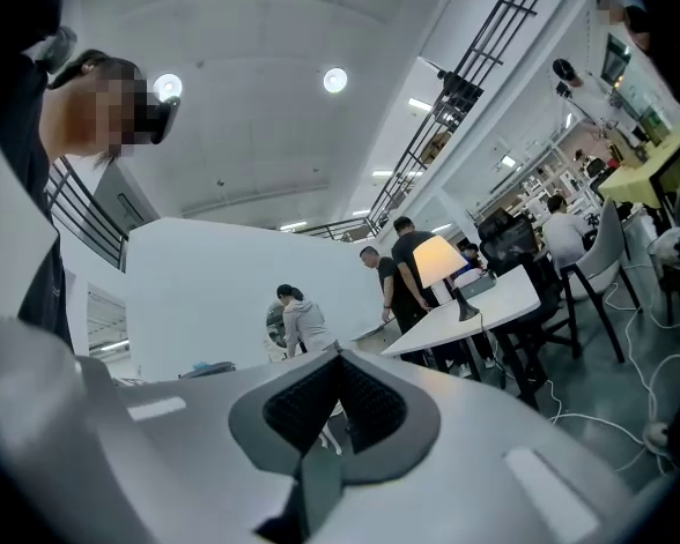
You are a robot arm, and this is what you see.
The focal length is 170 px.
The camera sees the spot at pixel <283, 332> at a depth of 2.214 m.
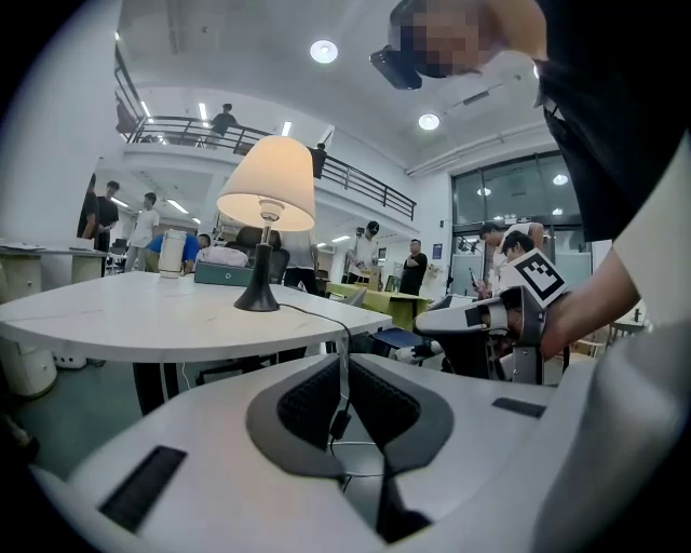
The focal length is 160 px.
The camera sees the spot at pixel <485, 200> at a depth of 3.375 m.
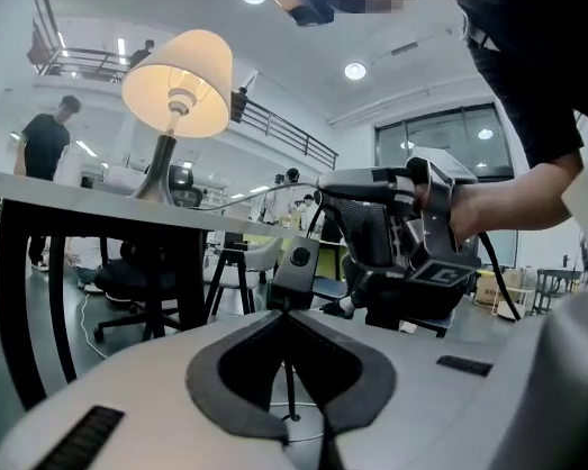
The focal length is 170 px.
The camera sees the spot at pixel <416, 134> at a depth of 3.698 m.
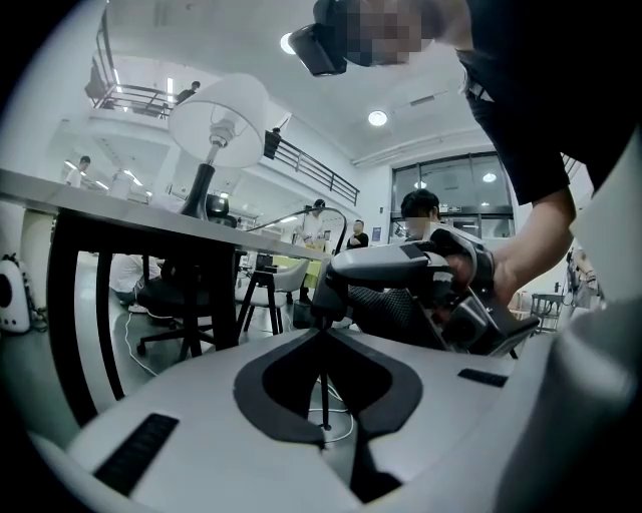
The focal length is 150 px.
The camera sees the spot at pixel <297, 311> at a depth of 1.823 m.
